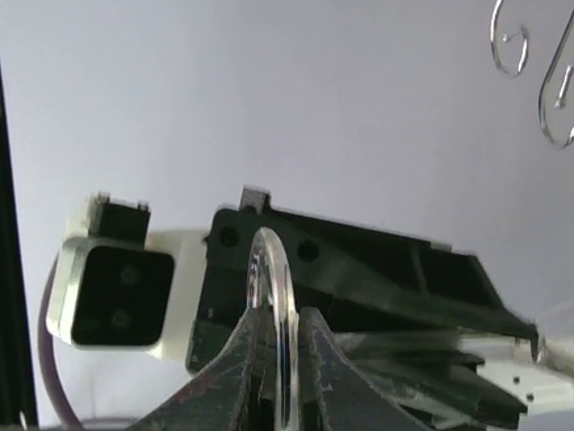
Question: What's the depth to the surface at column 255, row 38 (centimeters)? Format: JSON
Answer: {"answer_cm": 76}

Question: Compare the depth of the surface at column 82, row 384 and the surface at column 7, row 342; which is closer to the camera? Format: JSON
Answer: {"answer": "surface at column 82, row 384"}

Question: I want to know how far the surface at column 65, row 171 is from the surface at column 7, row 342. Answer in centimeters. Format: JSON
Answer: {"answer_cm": 196}

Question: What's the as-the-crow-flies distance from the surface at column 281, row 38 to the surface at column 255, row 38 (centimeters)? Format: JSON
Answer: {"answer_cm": 4}

